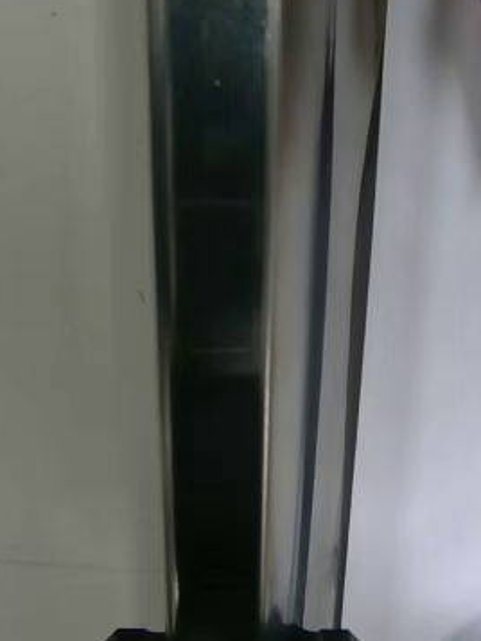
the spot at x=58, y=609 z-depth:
122 mm
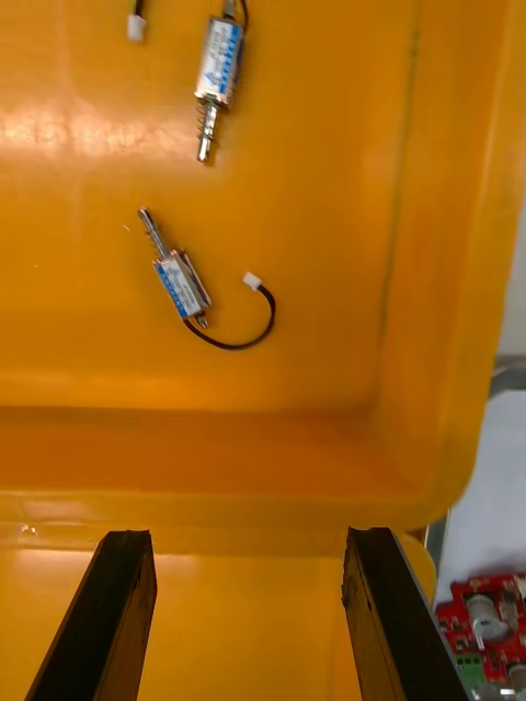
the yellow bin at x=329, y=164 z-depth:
198 mm
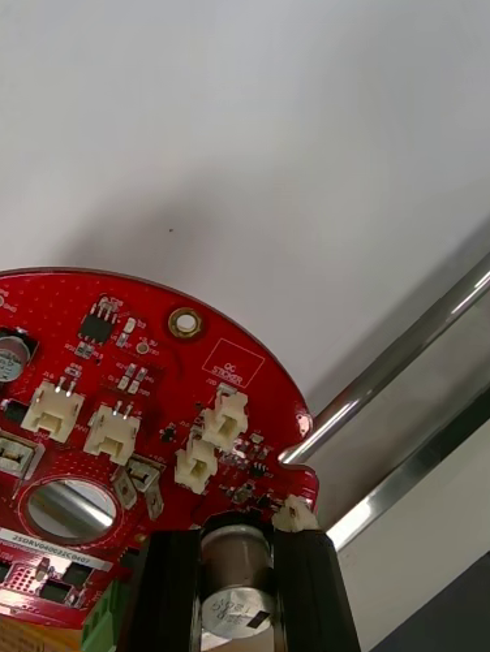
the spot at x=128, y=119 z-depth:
132 mm
